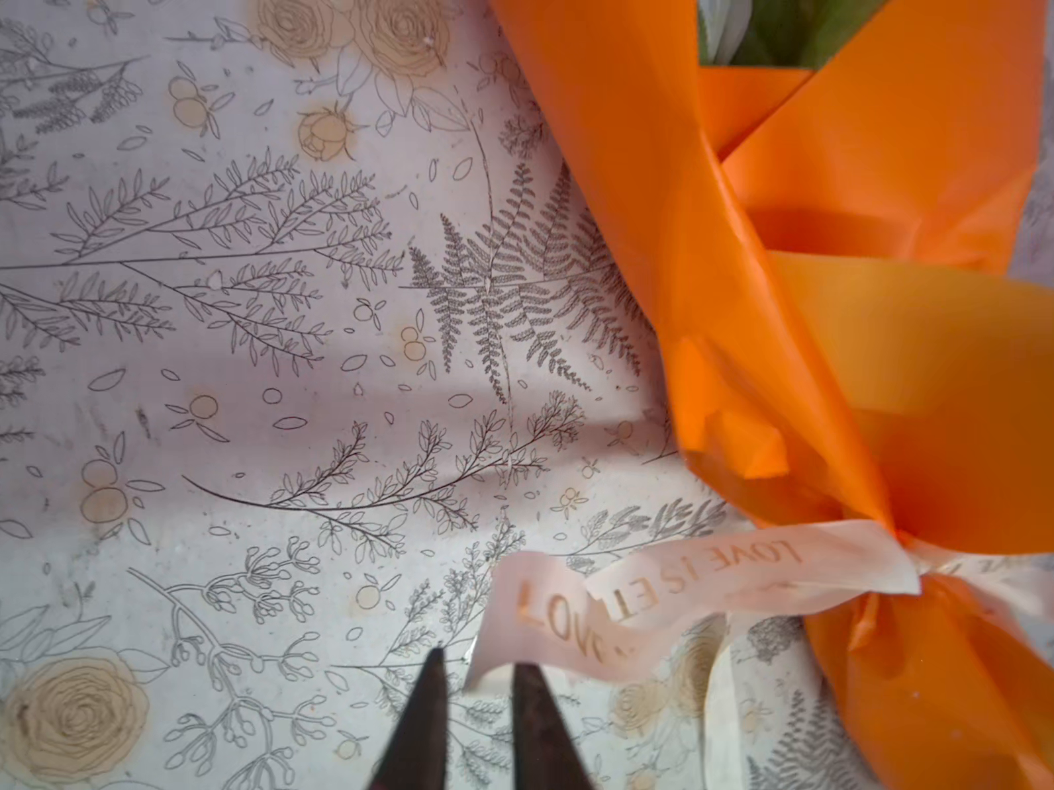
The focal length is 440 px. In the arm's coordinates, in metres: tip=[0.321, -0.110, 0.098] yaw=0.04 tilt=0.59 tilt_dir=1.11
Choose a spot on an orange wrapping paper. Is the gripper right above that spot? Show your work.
Orange wrapping paper: pixel (918, 395)
Where the gripper would land: (477, 672)
Error right in the image ≈ 0.140 m
Error up in the image ≈ 0.057 m
Image right, in the arm's axes = (cos(yaw), sin(yaw)) = (cos(0.04), sin(0.04)) = (0.999, 0.040)
Image up, in the arm's axes = (-sin(yaw), cos(yaw)) = (-0.040, 0.999)
Move = error right × image right + error up × image up = 0.140 × (0.999, 0.040) + 0.057 × (-0.040, 0.999) = (0.138, 0.063) m
Target = tip + move = (0.321, -0.110) + (0.138, 0.063) = (0.459, -0.047) m
Distance to move = √(0.138² + 0.063²) = 0.152 m
Lined up (within 0.02 m)? 0.152 ≥ 0.02, so no
